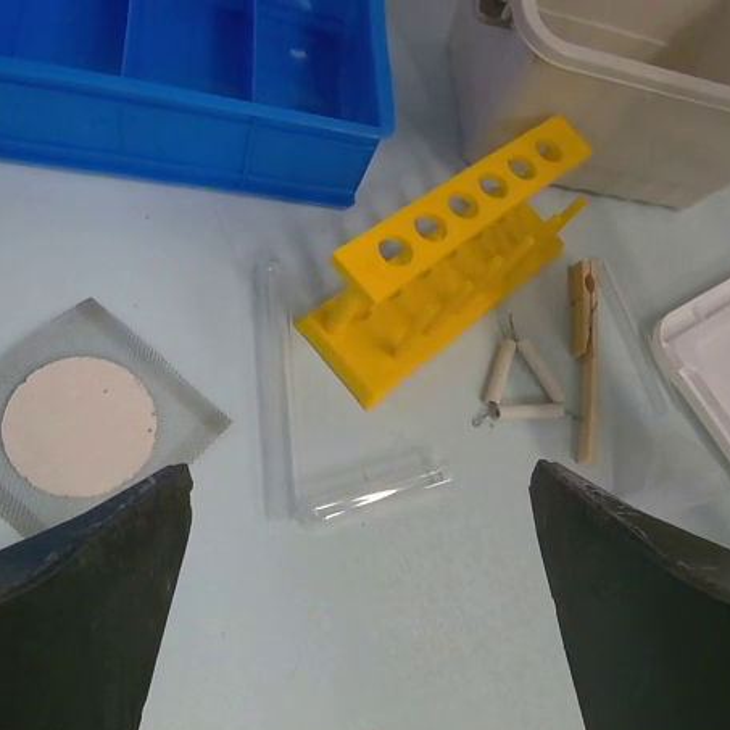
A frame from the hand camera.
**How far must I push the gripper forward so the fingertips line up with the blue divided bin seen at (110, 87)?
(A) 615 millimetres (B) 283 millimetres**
(B) 283 millimetres

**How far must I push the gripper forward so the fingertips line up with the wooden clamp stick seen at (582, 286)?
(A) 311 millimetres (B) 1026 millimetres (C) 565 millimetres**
(A) 311 millimetres

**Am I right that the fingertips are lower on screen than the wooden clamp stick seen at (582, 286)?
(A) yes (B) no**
(A) yes

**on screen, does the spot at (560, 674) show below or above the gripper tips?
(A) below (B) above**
(A) below

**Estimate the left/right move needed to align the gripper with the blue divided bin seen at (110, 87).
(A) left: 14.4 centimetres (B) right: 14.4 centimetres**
(A) left: 14.4 centimetres

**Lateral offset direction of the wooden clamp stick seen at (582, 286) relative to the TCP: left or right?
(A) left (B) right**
(B) right

